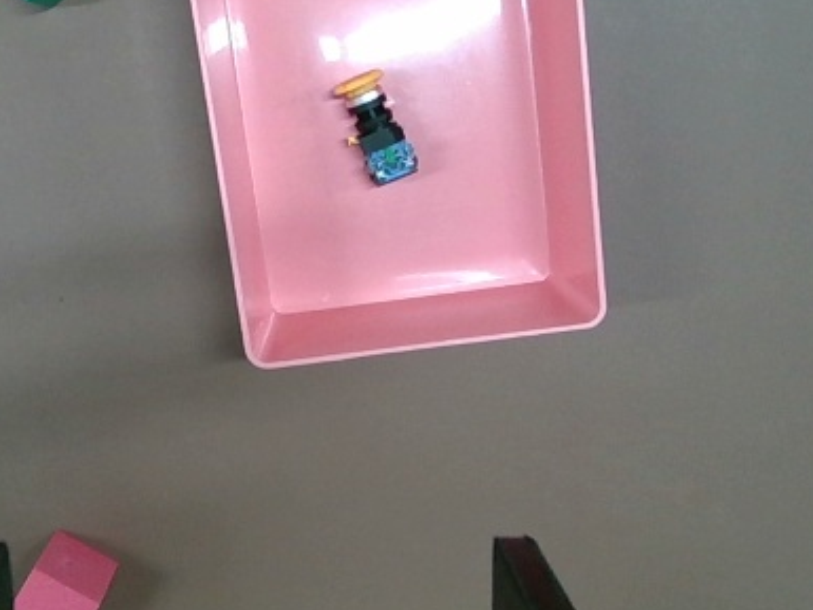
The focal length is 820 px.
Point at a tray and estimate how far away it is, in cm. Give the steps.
Location: (579, 125)
Edge pixels: (210, 126), (588, 67)
Span in the image = √((588 − 210)² + (126 − 67)²) = 383 px
Actual span ≈ 24.6 cm
Distance from the camera = focal length × actual span ÷ span in the image = 820 × 24.6 ÷ 383 = 52.7 cm
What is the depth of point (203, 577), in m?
0.693
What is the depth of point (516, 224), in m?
0.626
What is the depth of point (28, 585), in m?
0.635
